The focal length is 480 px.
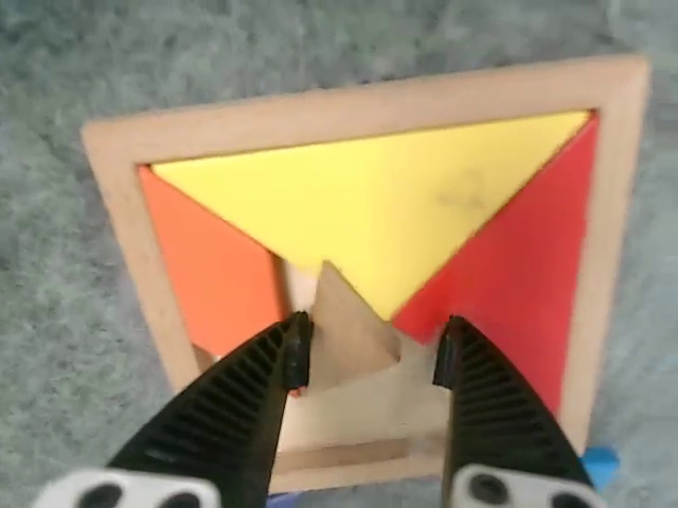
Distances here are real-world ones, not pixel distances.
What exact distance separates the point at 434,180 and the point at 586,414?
92 millimetres

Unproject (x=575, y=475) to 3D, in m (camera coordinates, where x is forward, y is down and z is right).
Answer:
(0.078, 0.037, 0.039)

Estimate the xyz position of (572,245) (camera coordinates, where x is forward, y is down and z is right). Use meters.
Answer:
(0.123, -0.001, 0.061)

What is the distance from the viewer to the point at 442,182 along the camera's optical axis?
116 mm

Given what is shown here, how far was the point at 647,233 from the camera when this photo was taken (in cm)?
14.1

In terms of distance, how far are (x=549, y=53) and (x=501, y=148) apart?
0.026 m

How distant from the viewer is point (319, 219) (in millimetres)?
118

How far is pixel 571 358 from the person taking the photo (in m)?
0.138

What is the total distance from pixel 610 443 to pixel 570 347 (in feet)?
0.241

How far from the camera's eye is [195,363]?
136mm

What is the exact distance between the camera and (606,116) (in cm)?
10.9

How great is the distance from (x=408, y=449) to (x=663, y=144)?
0.381ft

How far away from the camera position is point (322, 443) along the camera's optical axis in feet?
0.508

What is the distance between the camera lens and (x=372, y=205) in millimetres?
117

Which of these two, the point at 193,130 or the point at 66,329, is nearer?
the point at 193,130

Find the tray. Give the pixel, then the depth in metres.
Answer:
(360,101), 0.108 metres

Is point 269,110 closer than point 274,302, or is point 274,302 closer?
point 269,110
